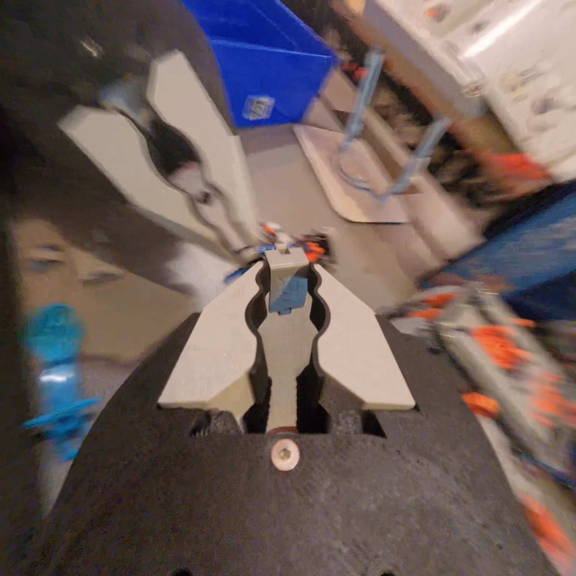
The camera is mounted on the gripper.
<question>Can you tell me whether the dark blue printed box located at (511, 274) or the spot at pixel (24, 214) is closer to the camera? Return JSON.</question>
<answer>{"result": "spot at pixel (24, 214)"}</answer>
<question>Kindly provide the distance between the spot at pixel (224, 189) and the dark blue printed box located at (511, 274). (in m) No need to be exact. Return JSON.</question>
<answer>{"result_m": 0.31}</answer>
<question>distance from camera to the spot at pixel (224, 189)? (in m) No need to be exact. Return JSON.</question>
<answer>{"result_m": 0.13}</answer>
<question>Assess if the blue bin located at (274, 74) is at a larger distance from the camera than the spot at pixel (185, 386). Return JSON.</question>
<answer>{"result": true}</answer>
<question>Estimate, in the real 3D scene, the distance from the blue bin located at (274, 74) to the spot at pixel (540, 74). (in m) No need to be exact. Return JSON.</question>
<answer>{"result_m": 0.28}</answer>
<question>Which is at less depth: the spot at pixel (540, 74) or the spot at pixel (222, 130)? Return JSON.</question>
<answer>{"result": "spot at pixel (222, 130)"}</answer>
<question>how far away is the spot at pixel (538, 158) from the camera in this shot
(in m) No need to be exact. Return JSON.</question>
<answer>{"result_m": 0.22}</answer>
